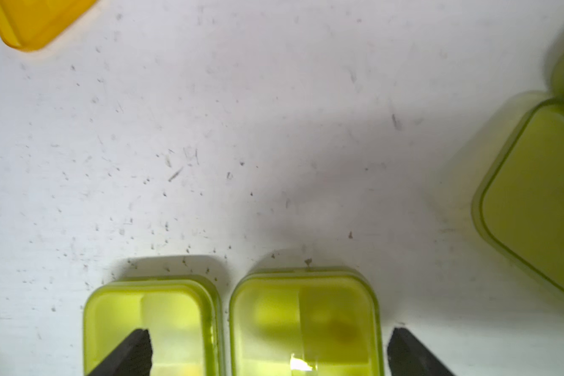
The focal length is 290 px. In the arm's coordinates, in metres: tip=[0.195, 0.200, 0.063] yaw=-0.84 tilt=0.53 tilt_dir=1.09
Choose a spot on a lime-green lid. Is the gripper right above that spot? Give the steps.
Lime-green lid: at (304, 319)
Where the gripper would land: (288, 300)
Gap right in the picture ≈ 0.007 m
Gap up in the picture ≈ -0.007 m
Picture right, in the arm's axes = (cos(yaw), sin(yaw)) = (cos(-0.84), sin(-0.84)) = (0.667, -0.745)
Picture up, in the arm's axes = (-sin(yaw), cos(yaw)) = (0.745, 0.667)
Move = gap right * picture right + gap up * picture up = 0.007 * (0.667, -0.745) + (-0.007) * (0.745, 0.667) = (-0.001, -0.010) m
Goal = tip + move = (0.195, 0.200) + (-0.001, -0.010) = (0.194, 0.190) m
Distance to move = sqrt((-0.001)^2 + (-0.010)^2) = 0.010 m
Lined up (within 0.02 m)? 0.010 < 0.02, so yes
